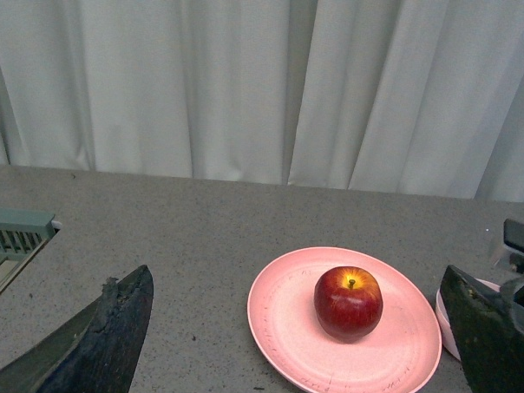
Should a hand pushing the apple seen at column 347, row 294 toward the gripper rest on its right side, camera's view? yes
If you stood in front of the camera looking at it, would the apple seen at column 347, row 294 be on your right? no
